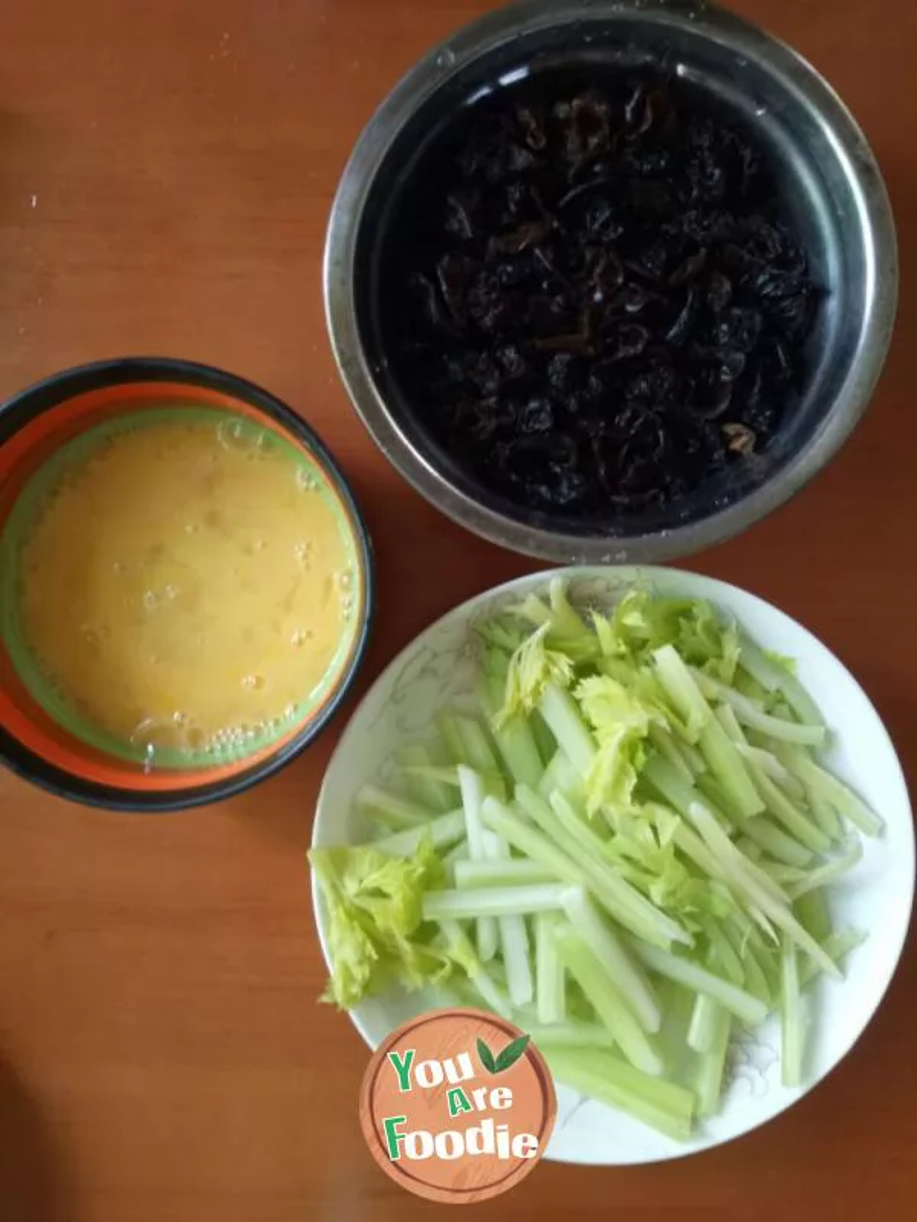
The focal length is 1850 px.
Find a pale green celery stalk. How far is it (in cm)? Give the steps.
Pixel: (569, 868)
Opposite edges: (483, 805), (682, 938)
Size in the image = √((682 - 483)² + (938 - 805)²) = 239 px
True size ≈ 8.0 cm
Depth = focal length · true size / size in the image = 1850 · 8.0 / 239 = 61.9 cm
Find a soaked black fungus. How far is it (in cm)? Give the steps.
Pixel: (596, 297)
Opposite edges: (557, 77), (636, 510)
Size in the image = √((636 - 557)² + (510 - 77)²) = 440 px
True size ≈ 14.1 cm
Depth = focal length · true size / size in the image = 1850 · 14.1 / 440 = 59.3 cm
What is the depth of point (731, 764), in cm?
62.1
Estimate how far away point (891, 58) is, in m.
0.633
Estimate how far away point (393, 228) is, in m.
0.588
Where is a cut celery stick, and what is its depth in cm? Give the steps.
Pixel: (477, 853)
Opposite edges: (463, 764), (488, 960)
Size in the image = √((488 - 463)² + (960 - 764)²) = 198 px
True size ≈ 6.7 cm
Depth = focal length · true size / size in the image = 1850 · 6.7 / 198 = 62.6 cm
